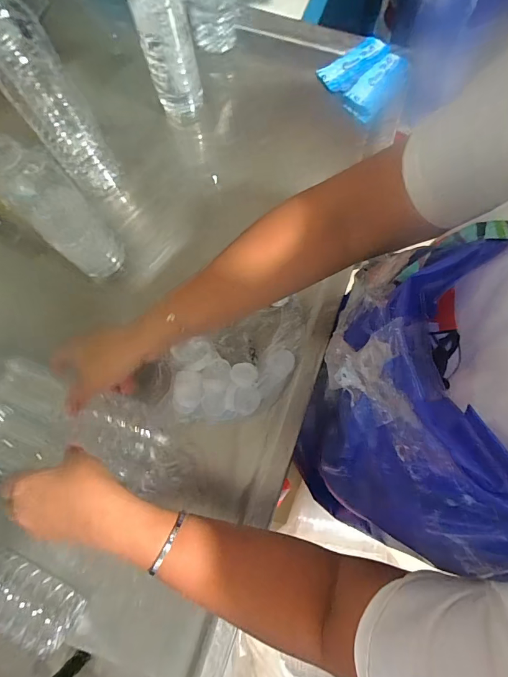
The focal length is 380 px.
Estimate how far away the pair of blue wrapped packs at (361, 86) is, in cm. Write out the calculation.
Opposite edges: (344, 108), (399, 53)
Physical size ≈ 11.4 cm
Apparent size = sqrt((399 - 344)^2 + (108 - 53)^2) = 78 px
Distance = focal length * physical size / apparent size = 380 * 11.4 / 78 = 55.5 cm
